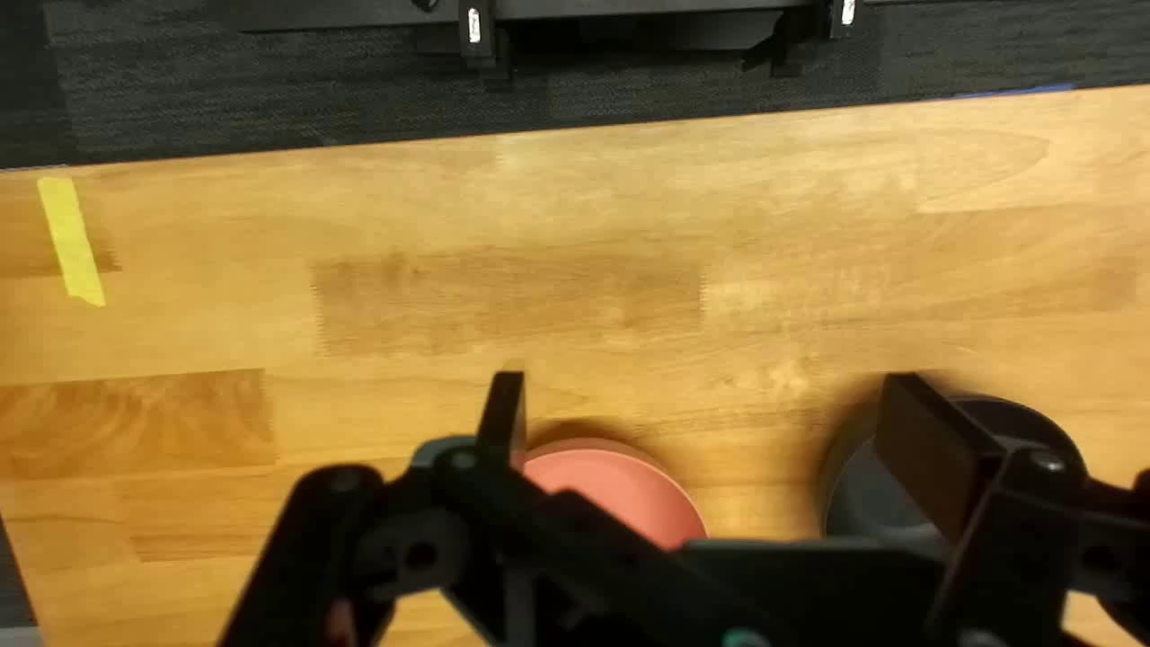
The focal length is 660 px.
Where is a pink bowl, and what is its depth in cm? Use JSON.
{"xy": [620, 489], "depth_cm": 49.5}
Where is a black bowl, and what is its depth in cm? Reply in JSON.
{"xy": [865, 507], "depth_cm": 49.3}
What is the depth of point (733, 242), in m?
0.45
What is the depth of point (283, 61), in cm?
115.0
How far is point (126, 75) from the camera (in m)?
1.16
